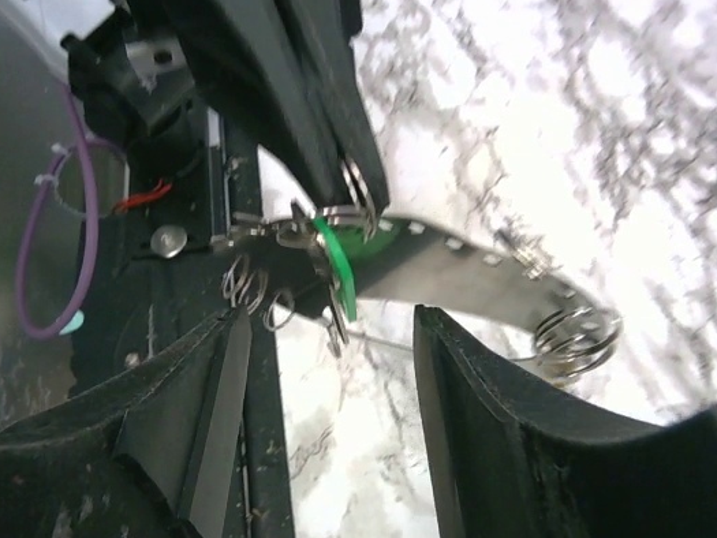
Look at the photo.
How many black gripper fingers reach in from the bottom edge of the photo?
Two.

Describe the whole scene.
Black gripper fingers reach in over a white, grey-veined marble-look surface. Another black mechanical part comes down from the top, next to a thin bright green piece and a curved, shiny metallic strip with wire-like loops. On the left are a dark strip, a purple cord and a small red piece.

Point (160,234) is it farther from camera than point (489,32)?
nope

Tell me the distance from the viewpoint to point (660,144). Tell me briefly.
The range from the camera to point (660,144) is 47.4cm.

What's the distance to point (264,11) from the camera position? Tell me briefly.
Point (264,11) is at a depth of 11.9cm.

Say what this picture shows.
It shows a close-up of black gripper parts around a thin green piece and a shiny metallic strip, above a marble-look surface.

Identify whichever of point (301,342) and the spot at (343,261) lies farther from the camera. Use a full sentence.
Between point (301,342) and the spot at (343,261), the object deeper in the scene is point (301,342).

